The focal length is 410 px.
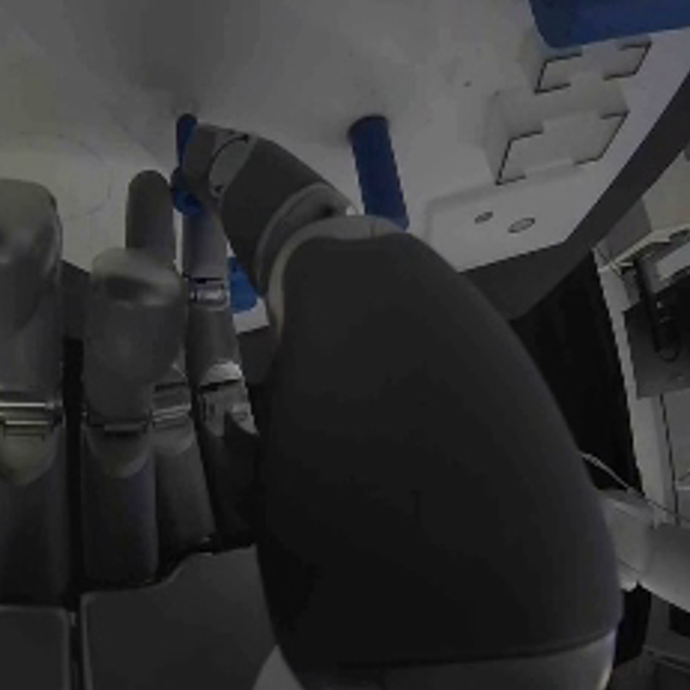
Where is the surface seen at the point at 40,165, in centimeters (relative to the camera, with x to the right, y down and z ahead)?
(-12.6, -5.9, 12.8)

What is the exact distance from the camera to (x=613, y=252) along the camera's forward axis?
55.62 inches

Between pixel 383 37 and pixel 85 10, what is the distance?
0.09m

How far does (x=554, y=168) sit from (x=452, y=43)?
130mm

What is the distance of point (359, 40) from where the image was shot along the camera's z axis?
0.362 ft

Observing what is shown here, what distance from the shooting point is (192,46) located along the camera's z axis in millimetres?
95

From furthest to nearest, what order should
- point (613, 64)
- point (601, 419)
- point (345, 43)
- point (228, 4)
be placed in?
point (601, 419), point (613, 64), point (345, 43), point (228, 4)

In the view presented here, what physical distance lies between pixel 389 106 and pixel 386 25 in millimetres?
35

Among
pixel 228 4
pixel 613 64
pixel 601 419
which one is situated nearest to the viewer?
pixel 228 4

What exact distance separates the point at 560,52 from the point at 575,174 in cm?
12.9

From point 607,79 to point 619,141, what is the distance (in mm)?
97

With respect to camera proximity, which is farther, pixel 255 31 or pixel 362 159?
pixel 362 159

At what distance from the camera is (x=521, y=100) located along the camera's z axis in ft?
0.52

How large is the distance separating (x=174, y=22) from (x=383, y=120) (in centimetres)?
8.4

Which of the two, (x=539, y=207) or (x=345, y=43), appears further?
(x=539, y=207)

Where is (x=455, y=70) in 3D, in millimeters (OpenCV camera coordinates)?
(48, -89, 148)

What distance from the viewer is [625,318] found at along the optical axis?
1.62 meters

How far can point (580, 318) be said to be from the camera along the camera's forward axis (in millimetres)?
1350

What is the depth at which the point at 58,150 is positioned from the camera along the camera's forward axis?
0.13 meters

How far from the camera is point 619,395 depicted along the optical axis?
4.143ft

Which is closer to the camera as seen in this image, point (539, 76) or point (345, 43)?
point (345, 43)

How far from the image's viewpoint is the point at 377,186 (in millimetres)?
139

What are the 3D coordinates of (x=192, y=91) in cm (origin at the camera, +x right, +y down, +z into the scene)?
(-4.7, -6.5, 11.0)
